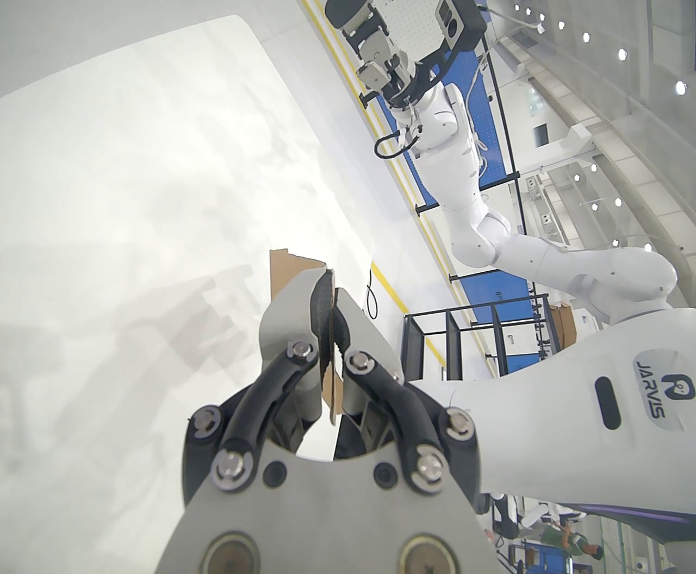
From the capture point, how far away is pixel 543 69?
14.101 ft

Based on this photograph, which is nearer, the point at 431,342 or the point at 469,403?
the point at 469,403

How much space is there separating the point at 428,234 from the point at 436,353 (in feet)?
5.27

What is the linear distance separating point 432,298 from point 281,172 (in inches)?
117.97

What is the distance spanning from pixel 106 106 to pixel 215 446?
364 millimetres

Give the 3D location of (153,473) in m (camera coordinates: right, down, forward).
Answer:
(-0.167, 0.170, 0.229)

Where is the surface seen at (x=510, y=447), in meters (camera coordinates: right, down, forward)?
(0.298, 0.262, 0.419)

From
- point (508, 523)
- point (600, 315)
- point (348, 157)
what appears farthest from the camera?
point (508, 523)

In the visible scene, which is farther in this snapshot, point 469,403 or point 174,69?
point 469,403

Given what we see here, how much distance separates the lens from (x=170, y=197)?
29.7 centimetres

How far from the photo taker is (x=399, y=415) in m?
0.07

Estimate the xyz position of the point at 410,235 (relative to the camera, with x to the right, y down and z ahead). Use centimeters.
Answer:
(88.6, -63.8, 297.7)

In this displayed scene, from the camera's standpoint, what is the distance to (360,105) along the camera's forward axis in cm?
261.5

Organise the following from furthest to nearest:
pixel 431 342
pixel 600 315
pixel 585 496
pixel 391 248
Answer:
pixel 431 342 → pixel 391 248 → pixel 600 315 → pixel 585 496

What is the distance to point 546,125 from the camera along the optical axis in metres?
4.32

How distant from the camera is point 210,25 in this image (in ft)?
1.26

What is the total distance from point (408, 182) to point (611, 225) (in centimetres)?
368.2

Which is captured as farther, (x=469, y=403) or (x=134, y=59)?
(x=469, y=403)

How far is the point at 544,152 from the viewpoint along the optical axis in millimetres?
4304

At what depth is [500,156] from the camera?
275.1cm

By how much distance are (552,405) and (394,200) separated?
270.3cm

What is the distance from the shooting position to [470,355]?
360.9 cm

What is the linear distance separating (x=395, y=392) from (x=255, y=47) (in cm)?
65.2
